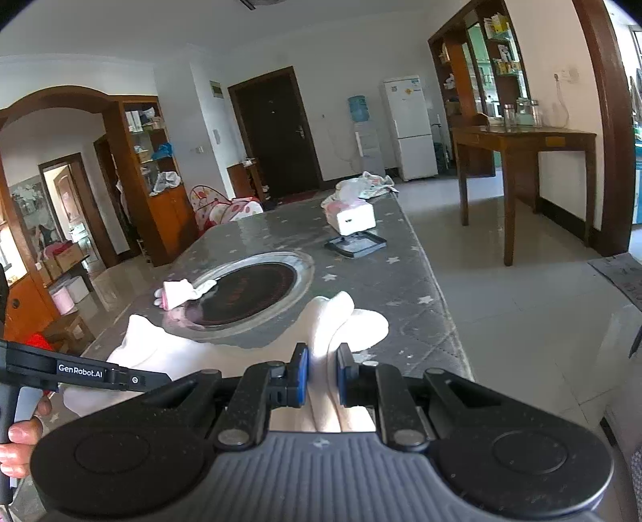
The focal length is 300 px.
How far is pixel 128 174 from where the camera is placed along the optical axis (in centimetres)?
277.3

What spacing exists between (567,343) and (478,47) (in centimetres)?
362.0

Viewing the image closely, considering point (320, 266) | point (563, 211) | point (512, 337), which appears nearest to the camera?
point (320, 266)

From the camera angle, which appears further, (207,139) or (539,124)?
(207,139)

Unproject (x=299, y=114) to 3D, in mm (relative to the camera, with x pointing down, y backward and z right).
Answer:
(-2428, -3972, -327)

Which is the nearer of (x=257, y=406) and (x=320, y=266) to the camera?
(x=257, y=406)

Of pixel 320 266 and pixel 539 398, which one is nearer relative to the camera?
pixel 320 266

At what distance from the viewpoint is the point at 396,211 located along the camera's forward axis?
74.1 centimetres

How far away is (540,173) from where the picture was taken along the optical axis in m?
1.88

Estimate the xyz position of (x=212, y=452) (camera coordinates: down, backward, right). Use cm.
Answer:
(3.6, -5.0, -2.2)

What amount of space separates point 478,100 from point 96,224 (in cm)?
599.2

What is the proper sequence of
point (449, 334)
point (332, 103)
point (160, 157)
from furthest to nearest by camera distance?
point (332, 103), point (160, 157), point (449, 334)

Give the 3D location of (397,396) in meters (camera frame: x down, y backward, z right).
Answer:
(0.032, -0.072, 0.020)

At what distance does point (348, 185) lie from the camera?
2.316ft

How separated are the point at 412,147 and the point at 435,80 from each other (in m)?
1.23

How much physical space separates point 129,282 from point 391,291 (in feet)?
12.02

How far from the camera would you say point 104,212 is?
3.81 meters

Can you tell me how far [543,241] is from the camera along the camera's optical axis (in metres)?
1.65

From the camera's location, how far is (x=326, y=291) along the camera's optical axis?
47.3 cm

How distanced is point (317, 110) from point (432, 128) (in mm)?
1680

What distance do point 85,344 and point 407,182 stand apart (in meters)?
4.02

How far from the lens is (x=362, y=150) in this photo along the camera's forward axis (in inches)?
153.51

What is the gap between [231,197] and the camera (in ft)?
12.36
